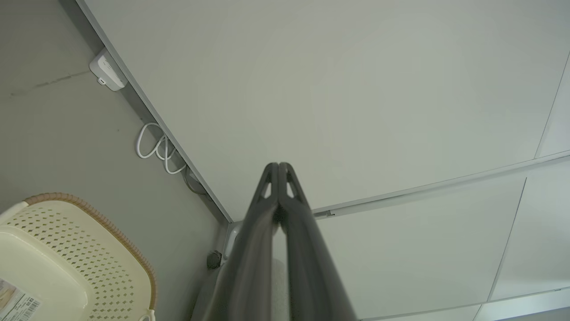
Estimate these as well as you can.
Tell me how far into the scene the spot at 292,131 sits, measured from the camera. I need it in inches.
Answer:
27.1in or so.
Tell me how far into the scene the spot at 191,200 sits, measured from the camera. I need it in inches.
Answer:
32.8in or so.
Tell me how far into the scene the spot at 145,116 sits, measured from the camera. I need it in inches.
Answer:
28.0in or so.
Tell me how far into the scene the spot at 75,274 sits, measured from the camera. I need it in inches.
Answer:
15.6in or so.
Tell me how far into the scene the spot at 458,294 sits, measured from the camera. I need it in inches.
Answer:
48.7in or so.
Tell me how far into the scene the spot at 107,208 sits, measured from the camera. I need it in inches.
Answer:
20.4in or so.
